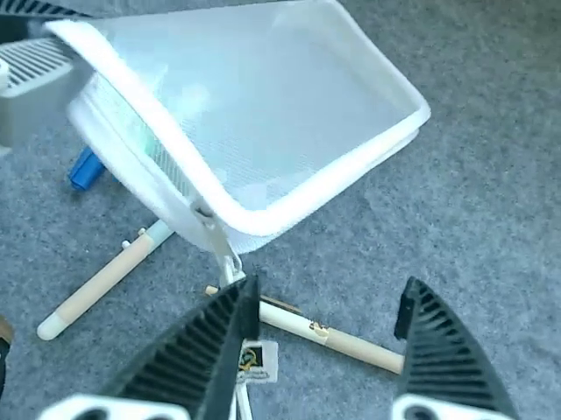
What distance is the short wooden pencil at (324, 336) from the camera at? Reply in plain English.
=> Around 232 mm.
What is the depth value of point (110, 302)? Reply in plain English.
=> About 241 mm.
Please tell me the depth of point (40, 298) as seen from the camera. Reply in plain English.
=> Around 239 mm.
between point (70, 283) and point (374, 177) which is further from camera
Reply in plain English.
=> Probably point (374, 177).
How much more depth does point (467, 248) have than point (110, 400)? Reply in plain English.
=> 194 mm, approximately.
